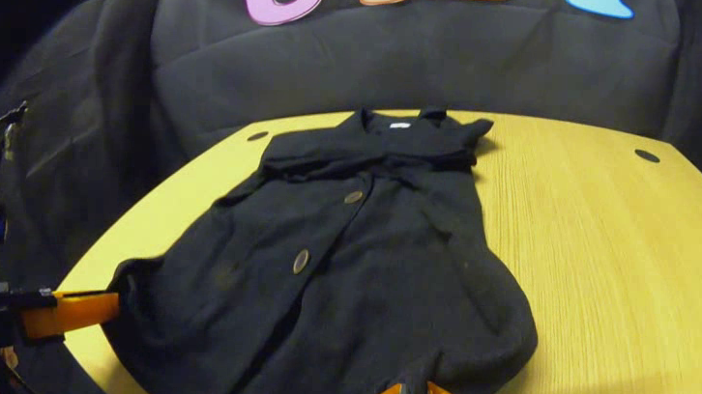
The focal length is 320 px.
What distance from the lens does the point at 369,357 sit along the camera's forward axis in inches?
6.84

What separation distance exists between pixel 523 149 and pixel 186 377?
0.52 meters

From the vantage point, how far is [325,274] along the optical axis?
0.24 meters

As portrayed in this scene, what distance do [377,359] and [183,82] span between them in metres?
1.11

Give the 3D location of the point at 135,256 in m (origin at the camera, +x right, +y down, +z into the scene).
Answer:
(-0.305, 0.065, 0.367)

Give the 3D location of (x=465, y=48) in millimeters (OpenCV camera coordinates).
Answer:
(228, -400, 623)

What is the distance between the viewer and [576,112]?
58.3cm

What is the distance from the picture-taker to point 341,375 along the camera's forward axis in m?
0.17

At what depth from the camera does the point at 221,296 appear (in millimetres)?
242

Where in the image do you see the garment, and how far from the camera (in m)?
[345,281], 0.236 m

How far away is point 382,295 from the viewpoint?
218mm

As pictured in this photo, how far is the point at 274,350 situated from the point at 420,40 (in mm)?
736

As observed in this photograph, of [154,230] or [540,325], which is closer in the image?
[540,325]

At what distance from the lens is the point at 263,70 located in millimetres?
826

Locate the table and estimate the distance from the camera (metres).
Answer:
[664,291], 0.163 metres

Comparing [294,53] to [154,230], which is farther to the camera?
[294,53]

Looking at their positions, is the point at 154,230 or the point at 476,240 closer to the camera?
the point at 476,240

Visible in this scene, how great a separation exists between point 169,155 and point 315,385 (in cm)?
118.0

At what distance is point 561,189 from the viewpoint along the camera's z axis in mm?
323
